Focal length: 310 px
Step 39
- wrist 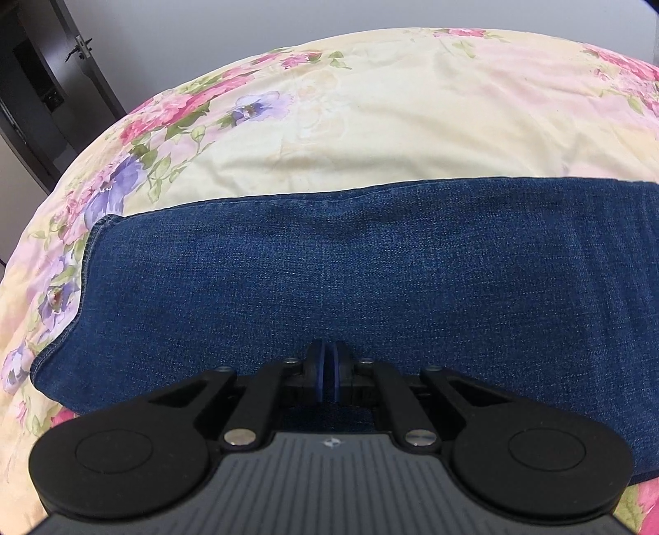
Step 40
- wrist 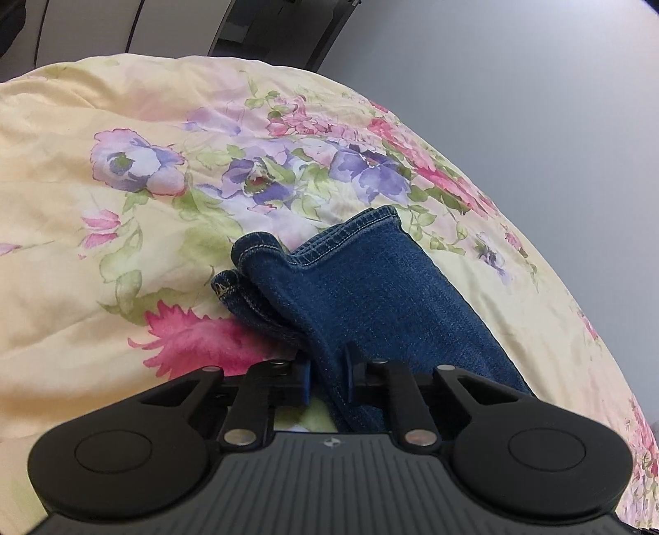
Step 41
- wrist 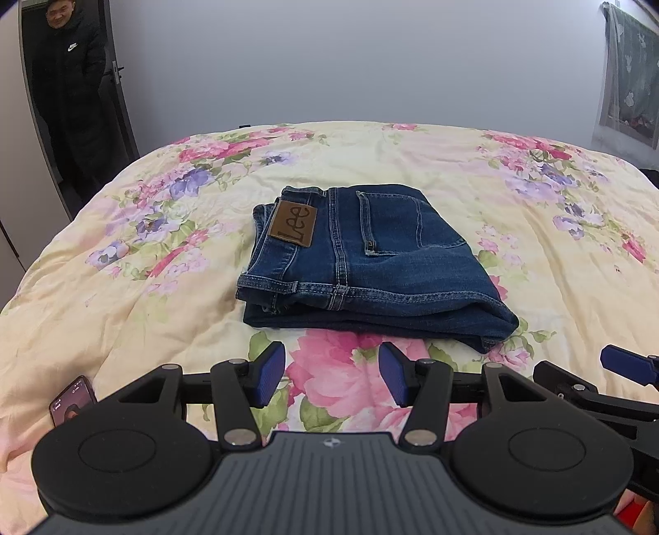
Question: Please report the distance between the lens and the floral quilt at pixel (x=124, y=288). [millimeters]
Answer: 341 millimeters

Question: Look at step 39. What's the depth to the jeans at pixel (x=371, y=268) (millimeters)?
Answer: 160 millimeters

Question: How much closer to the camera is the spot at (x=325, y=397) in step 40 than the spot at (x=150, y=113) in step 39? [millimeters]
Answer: 311 millimeters

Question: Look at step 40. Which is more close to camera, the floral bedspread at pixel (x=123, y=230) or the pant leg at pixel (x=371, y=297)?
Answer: The floral bedspread

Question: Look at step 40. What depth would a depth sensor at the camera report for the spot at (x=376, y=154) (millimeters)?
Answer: 364 millimeters

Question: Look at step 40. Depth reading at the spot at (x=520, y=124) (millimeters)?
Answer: 1297 millimeters

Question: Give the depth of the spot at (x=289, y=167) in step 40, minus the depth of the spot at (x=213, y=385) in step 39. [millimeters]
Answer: 178 millimeters

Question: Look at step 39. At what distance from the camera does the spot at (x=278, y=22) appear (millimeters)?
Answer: 1215 millimeters

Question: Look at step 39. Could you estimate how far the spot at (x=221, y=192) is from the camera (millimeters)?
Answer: 227 millimeters

